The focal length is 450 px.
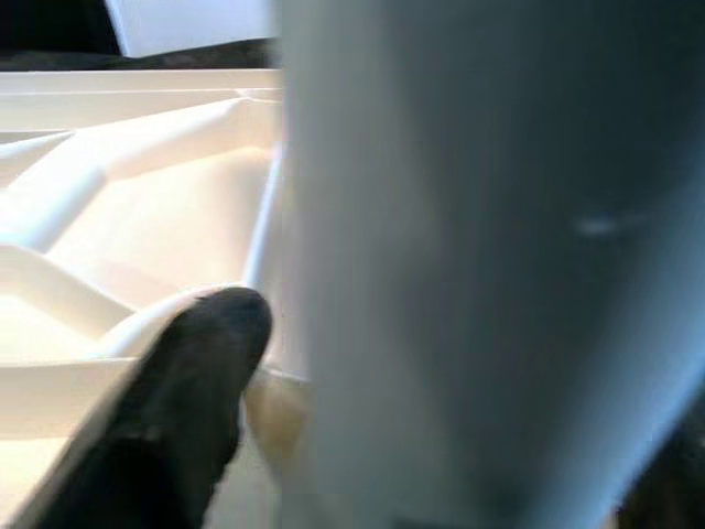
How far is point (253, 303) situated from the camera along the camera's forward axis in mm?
95

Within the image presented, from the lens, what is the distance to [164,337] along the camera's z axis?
0.073 meters

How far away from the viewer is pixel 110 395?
0.066 meters

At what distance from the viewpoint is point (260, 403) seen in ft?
0.321

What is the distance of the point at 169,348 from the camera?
69 millimetres

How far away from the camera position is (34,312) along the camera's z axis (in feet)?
0.468

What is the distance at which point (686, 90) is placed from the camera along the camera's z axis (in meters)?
0.107

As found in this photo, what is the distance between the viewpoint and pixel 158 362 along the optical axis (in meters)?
0.067

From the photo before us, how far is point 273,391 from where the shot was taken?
98 millimetres
